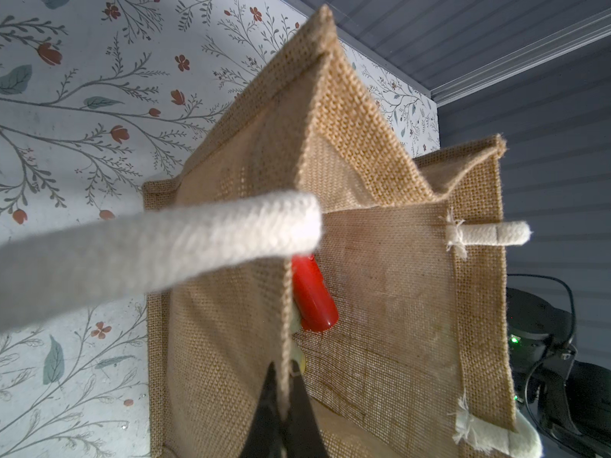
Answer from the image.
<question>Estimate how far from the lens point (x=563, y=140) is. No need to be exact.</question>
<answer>62 centimeters</answer>
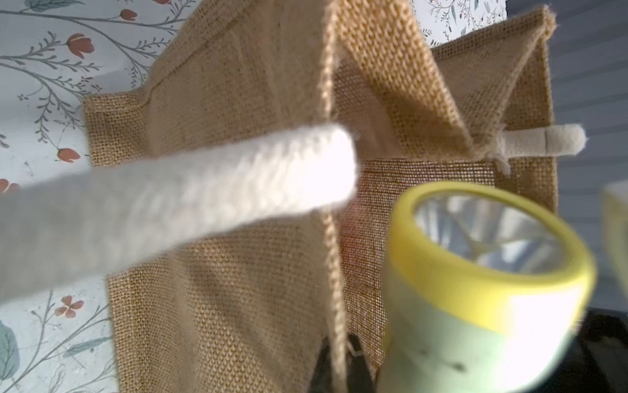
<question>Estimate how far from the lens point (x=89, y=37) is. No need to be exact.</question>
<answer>24 centimeters</answer>
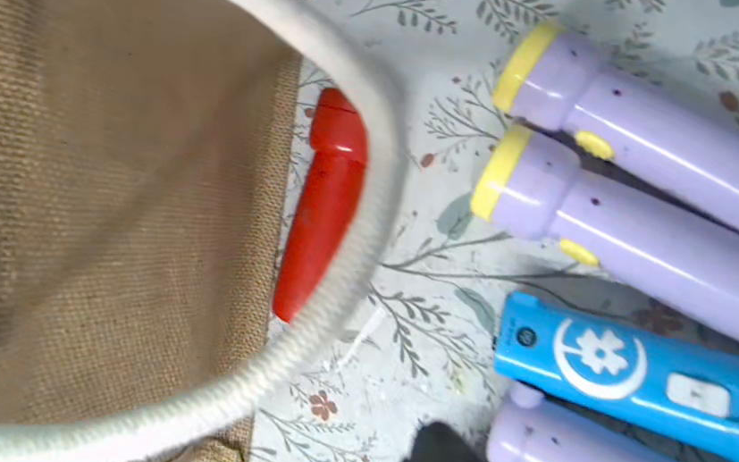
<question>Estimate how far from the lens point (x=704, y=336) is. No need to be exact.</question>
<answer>33 centimeters</answer>
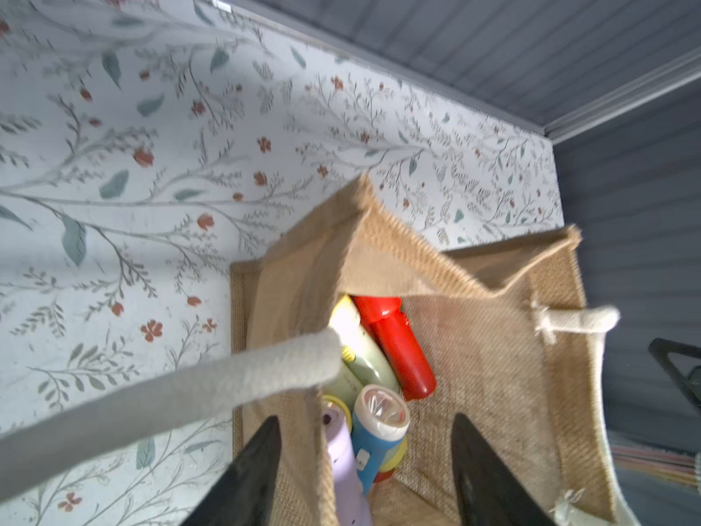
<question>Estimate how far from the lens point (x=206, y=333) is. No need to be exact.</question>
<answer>30 centimeters</answer>
